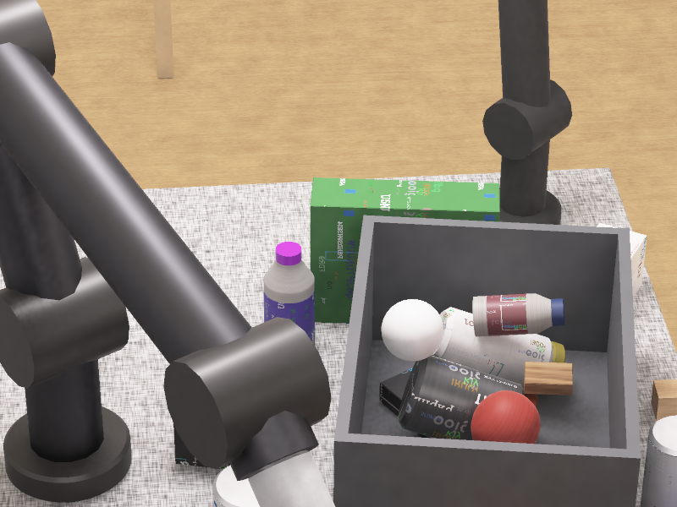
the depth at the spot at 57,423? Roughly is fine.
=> Approx. 2.3m.
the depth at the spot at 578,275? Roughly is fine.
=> Approx. 2.5m.
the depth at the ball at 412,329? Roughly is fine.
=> Approx. 2.3m.
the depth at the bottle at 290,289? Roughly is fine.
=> Approx. 2.5m.
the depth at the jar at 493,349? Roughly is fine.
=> Approx. 2.4m.
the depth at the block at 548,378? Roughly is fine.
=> Approx. 2.3m.
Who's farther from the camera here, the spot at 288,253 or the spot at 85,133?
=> The spot at 288,253.
